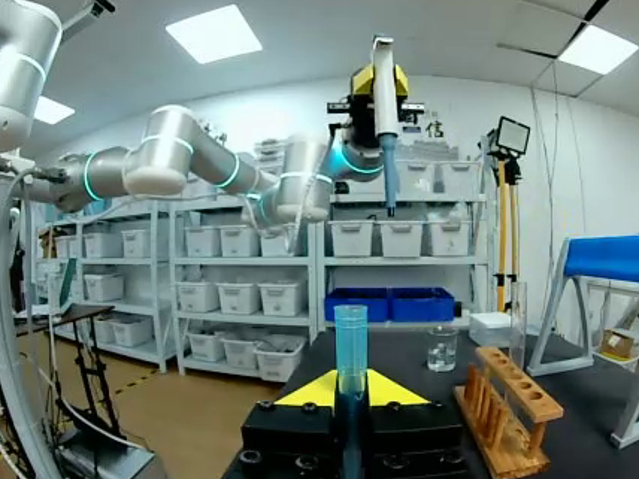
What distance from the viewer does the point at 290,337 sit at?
7.575ft

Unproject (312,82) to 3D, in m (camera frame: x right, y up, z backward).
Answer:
(-0.095, 1.499, -2.755)

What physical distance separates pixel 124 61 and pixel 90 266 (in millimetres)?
2210

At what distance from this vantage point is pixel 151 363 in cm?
247.1

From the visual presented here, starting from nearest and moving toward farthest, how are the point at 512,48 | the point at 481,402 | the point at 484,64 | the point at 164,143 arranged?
the point at 481,402 < the point at 164,143 < the point at 512,48 < the point at 484,64

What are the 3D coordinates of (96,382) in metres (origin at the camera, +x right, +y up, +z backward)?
(-1.845, -1.091, -1.870)

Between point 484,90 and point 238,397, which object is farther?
point 484,90

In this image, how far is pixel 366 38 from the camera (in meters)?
2.093

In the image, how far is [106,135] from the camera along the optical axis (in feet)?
10.612

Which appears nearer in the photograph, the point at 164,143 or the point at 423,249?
the point at 164,143

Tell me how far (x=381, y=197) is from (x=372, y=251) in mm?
365

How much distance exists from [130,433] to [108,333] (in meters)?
1.622

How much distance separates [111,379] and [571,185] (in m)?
4.417

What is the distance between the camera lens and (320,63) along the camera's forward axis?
2.486 metres

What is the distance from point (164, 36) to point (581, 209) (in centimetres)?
394.3

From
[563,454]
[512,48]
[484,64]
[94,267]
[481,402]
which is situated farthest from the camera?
[94,267]

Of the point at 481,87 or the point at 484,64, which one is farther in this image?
the point at 481,87

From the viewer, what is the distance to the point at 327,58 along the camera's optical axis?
94.97 inches

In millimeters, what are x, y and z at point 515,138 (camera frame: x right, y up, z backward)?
(1221, 673, -1646)

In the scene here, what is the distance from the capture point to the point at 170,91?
2798mm

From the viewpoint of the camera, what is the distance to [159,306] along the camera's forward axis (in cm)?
234.8

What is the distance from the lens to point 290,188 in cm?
58.6

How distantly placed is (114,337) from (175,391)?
3.786 feet
